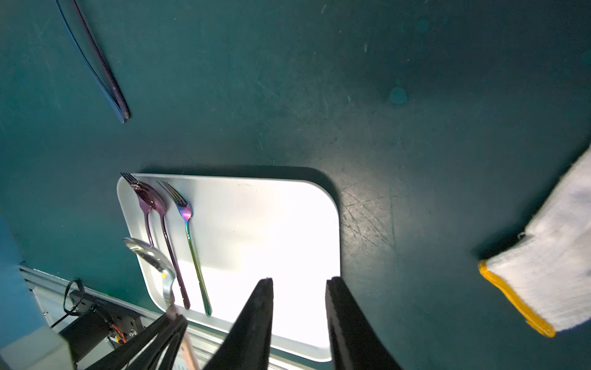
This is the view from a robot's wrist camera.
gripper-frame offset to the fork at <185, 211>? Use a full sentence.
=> The fingertips will meet the fork at <185, 211> after a gripper-frame move of 14.6 centimeters to the left, 6.5 centimeters down and 15.8 centimeters forward.
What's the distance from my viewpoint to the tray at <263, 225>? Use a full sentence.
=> Looking through the camera, the tray is about 23.9 centimeters away.
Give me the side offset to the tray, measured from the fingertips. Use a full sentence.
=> The side offset from the fingertips to the tray works out to 4.1 centimeters to the left.
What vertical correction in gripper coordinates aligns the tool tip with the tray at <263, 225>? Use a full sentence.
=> In the gripper's own frame, the vertical correction needed to align with the tray at <263, 225> is 6.3 centimeters down.
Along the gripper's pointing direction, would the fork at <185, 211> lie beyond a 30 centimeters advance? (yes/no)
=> no
